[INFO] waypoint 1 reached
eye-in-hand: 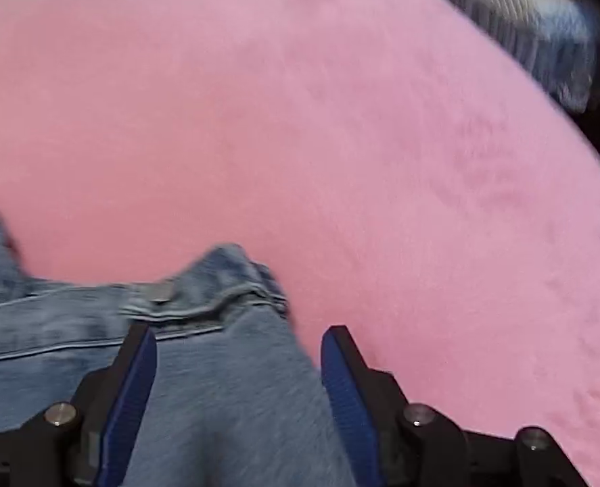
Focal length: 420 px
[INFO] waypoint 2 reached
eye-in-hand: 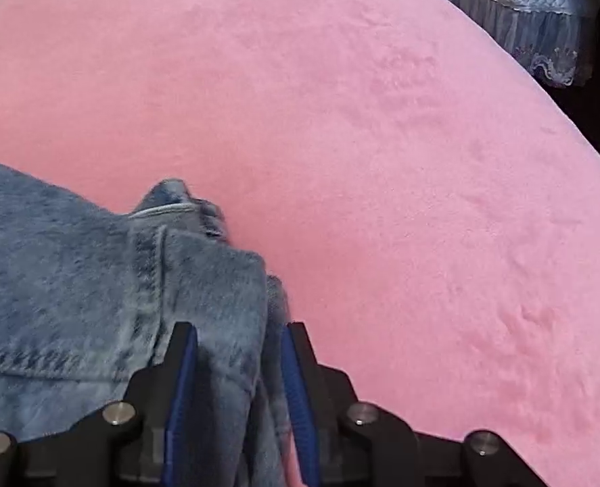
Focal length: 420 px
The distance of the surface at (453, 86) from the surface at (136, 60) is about 27.1 centimeters.
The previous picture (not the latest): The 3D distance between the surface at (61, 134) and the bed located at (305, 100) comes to 21.8 centimeters.
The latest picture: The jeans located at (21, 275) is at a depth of 13.9 centimeters.
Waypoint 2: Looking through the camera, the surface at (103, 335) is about 13.7 centimeters away.
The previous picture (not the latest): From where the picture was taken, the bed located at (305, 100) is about 32.0 centimeters away.
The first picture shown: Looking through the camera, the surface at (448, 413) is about 18.3 centimeters away.
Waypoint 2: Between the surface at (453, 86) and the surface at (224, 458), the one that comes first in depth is the surface at (224, 458).
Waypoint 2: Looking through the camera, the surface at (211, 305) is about 15.6 centimeters away.
